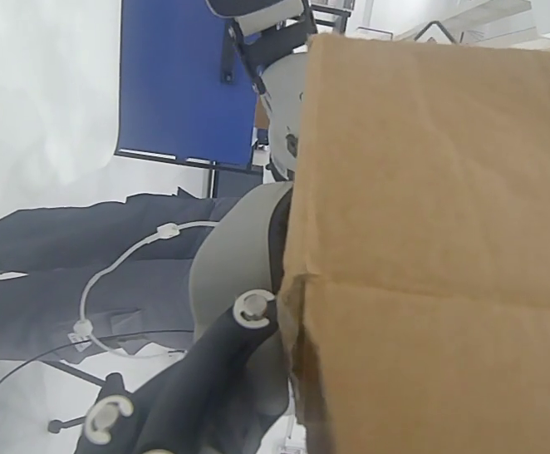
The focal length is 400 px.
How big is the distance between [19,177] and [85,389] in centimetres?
204.8

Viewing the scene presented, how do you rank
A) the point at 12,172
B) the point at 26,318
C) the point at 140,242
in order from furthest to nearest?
the point at 140,242, the point at 26,318, the point at 12,172

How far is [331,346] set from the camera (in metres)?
0.07

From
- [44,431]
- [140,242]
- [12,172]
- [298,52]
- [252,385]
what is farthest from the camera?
[44,431]

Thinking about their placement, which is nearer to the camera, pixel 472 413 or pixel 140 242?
pixel 472 413

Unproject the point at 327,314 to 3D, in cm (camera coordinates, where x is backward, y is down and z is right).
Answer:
(-7.3, 1.6, 1.0)

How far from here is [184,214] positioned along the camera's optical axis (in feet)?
3.43

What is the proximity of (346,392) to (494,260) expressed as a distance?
42 mm

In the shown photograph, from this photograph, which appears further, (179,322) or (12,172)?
(179,322)

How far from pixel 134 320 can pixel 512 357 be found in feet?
2.88

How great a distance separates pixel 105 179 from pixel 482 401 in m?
2.19

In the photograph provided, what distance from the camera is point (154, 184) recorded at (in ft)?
9.23

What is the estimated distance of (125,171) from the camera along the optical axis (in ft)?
7.52

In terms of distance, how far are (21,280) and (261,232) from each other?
38.90 inches

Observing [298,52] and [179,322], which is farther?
[179,322]

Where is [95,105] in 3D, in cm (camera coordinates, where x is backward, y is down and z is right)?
(-50.9, -15.2, -22.5)

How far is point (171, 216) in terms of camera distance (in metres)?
1.04

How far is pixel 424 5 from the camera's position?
6131 mm

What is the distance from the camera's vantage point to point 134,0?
612mm

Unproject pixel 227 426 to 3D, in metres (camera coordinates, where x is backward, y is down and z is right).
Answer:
(-0.075, 0.037, -0.009)

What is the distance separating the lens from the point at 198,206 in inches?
41.94

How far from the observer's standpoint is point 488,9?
18.553 ft

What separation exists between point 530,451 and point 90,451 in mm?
74
